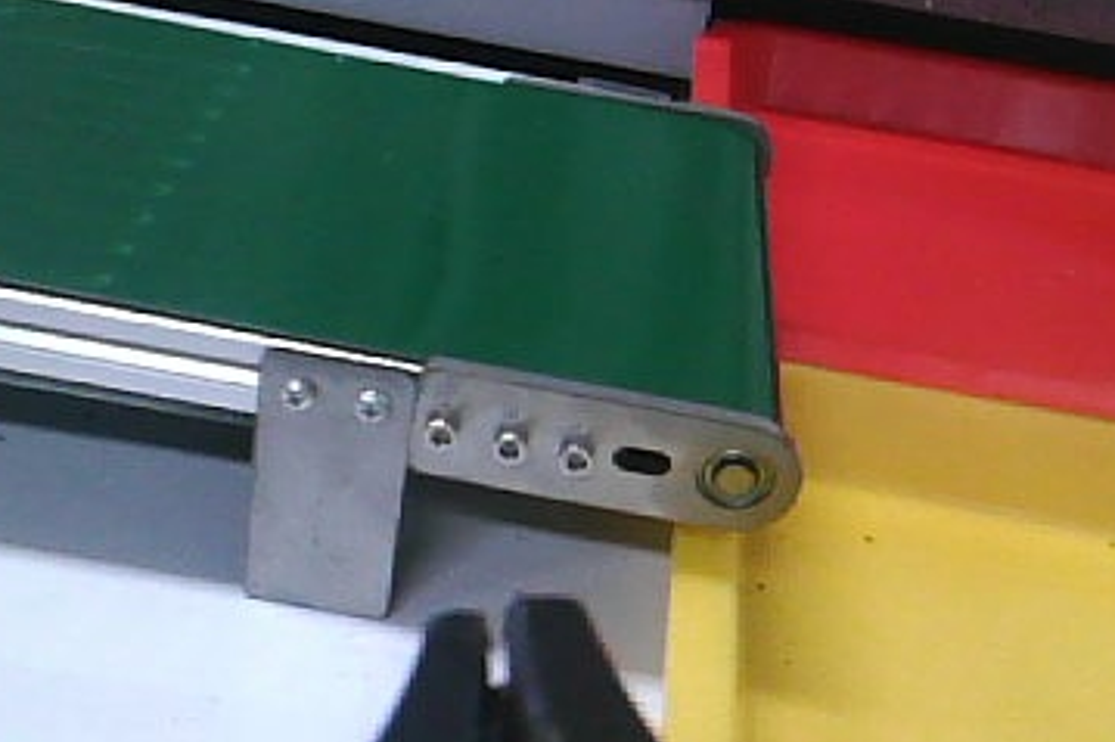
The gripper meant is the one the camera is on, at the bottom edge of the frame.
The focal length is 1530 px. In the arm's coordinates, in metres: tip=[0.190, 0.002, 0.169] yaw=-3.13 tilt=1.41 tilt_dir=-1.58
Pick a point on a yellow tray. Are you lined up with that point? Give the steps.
Yellow tray: at (1101, 718)
Where the gripper would land if it went straight down: below the picture
Gap right in the picture ≈ 0.151 m
Gap up in the picture ≈ 0.175 m
Picture right, in the arm's axes = (cos(yaw), sin(yaw)) = (cos(-3.13), sin(-3.13)) = (-1.000, -0.012)
Picture up, in the arm's axes = (-sin(yaw), cos(yaw)) = (0.012, -1.000)
Move = gap right · picture right + gap up · picture up = 0.151 · (-1.000, -0.012) + 0.175 · (0.012, -1.000) = (-0.149, -0.177) m
Goal = tip + move = (0.190, 0.002) + (-0.149, -0.177) = (0.041, -0.175) m
Length of the move = √((-0.149)² + (-0.177)²) = 0.231 m
Lined up (within 0.02 m)? 0.231 ≥ 0.02, so no
